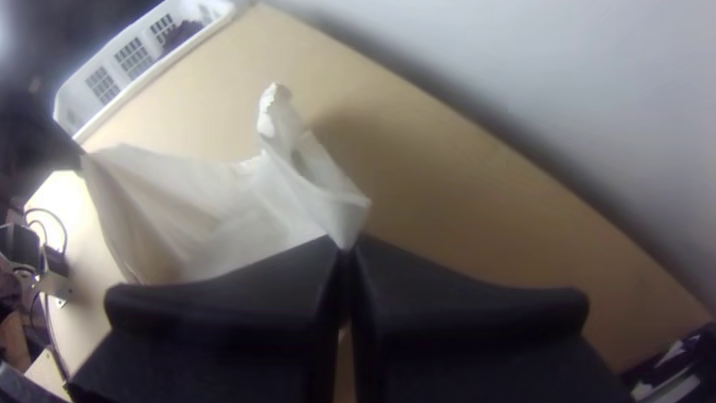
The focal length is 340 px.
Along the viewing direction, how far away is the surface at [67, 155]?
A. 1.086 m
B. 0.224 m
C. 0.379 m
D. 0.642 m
B.
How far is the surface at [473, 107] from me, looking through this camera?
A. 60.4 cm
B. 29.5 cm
A.
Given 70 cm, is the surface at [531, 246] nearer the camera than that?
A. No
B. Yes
B.
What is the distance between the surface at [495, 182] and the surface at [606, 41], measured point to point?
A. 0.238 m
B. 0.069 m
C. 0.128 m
A.
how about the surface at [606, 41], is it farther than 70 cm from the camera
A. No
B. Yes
A.
